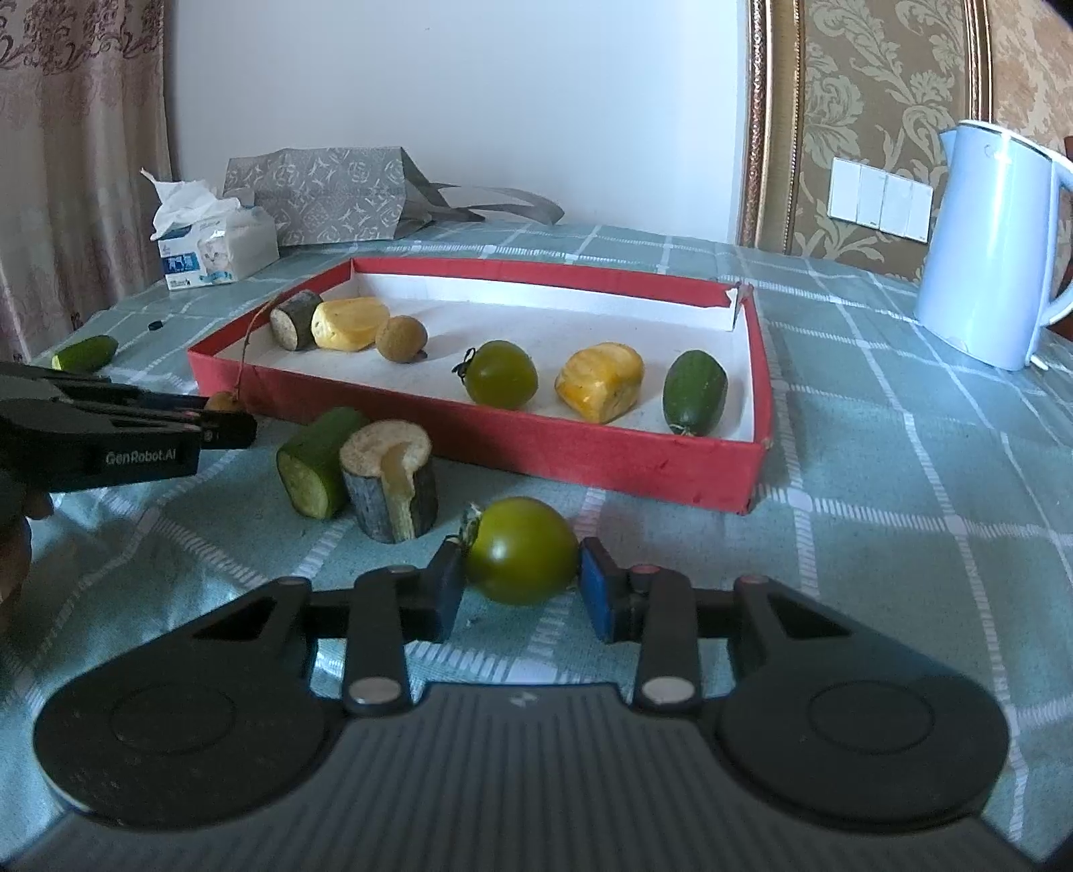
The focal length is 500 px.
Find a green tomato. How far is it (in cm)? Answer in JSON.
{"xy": [523, 549], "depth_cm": 12.8}
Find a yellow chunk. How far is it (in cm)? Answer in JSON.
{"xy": [597, 383], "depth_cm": 23.6}
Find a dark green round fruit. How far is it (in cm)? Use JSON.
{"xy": [695, 386], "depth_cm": 21.8}
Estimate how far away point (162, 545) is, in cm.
17.2
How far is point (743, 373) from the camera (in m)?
0.271
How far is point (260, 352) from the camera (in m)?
0.317
